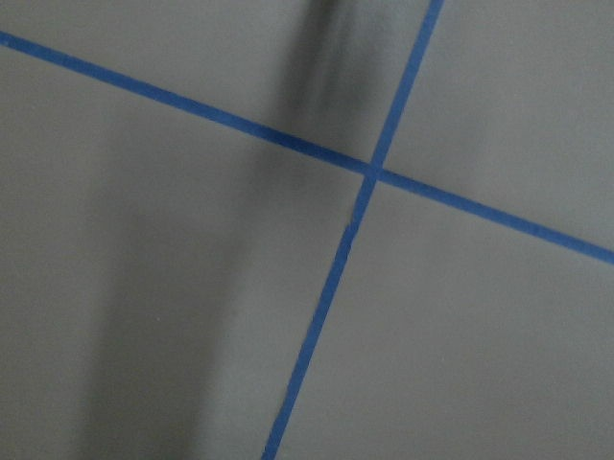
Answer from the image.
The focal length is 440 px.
**Question:** For this image, determine the depth of the spot at (x=119, y=34). Use cm.
**Answer:** 32.7 centimeters

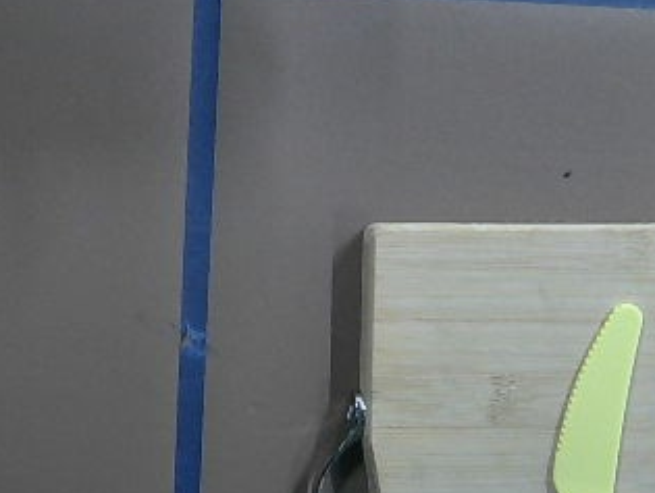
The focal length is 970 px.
**Question:** For this image, determine the depth of the spot at (x=325, y=67). Use cm.
**Answer:** 34.9 centimeters

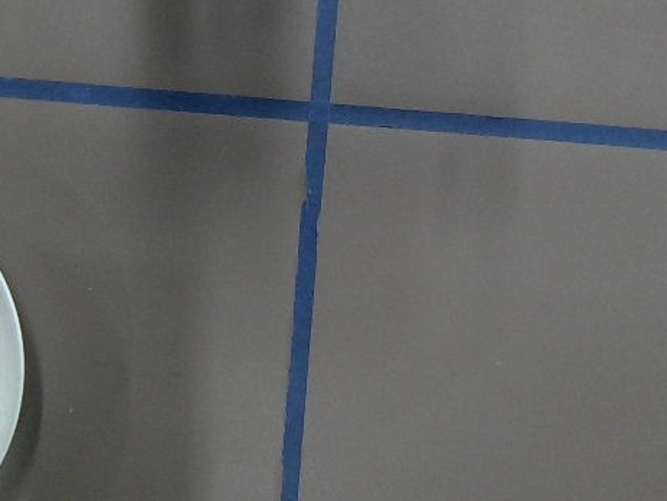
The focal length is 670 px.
**Question:** For this image, determine the depth of the spot at (x=252, y=413). Use cm.
**Answer:** 34.5 centimeters

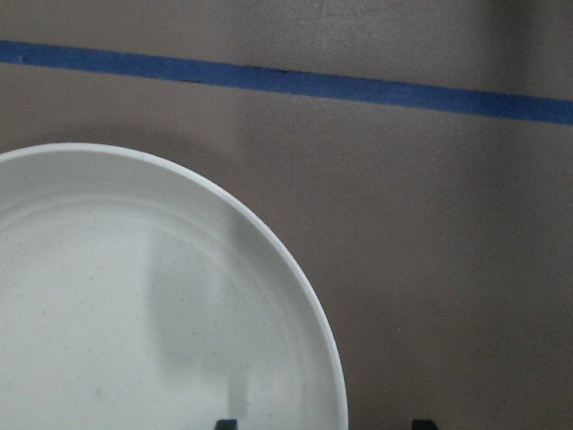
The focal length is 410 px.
**Question:** For this image, determine the depth of the spot at (x=270, y=254). Use cm.
**Answer:** 15.6 centimeters

